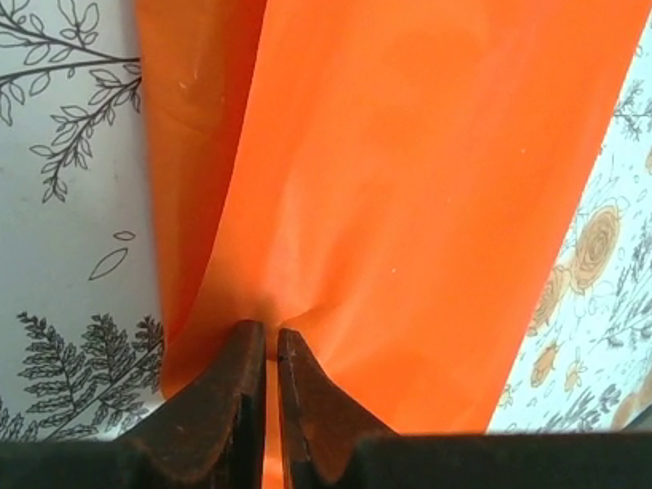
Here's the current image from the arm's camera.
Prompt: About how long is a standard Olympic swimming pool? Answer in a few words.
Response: About 50 metres.

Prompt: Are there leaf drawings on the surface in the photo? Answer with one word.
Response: Yes

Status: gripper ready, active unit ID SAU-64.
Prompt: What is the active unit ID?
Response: The active unit ID is SAU-64.

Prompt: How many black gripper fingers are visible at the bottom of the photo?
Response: There are two black gripper fingers.

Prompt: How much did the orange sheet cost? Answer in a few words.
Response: Can't tell from the photo.

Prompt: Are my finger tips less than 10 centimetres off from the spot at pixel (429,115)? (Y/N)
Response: Y

